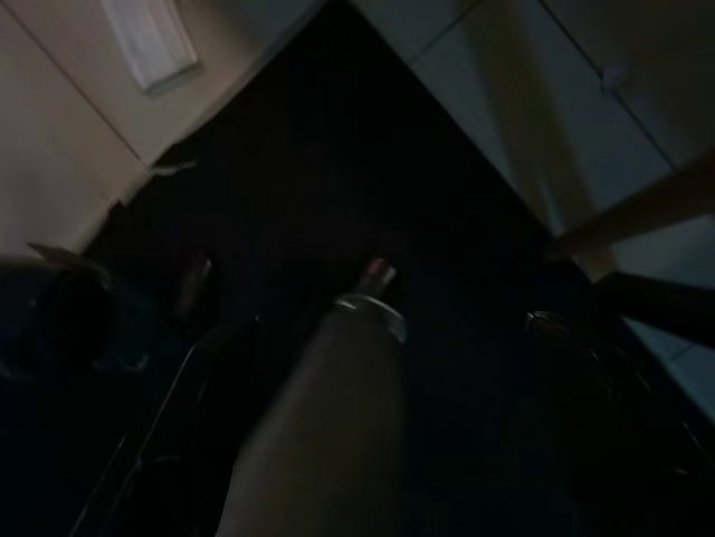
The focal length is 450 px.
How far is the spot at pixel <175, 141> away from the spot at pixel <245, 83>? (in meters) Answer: 0.121
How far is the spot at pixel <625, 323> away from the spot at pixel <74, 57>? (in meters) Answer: 0.819
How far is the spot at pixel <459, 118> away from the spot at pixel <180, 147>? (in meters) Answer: 0.374
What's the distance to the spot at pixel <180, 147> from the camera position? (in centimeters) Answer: 61.0
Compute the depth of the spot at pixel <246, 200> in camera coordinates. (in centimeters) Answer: 60.9
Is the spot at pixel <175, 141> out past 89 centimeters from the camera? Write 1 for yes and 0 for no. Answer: 0
